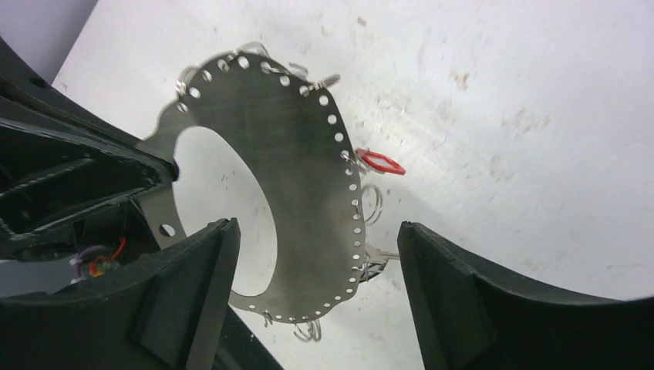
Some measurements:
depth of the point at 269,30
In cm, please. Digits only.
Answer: 39.8
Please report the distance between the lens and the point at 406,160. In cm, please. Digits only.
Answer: 33.4
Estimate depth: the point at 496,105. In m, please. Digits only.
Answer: 0.309
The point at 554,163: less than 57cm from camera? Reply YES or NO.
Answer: YES
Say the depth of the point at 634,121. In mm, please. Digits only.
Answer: 273
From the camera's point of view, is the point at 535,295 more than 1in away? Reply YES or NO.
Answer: YES
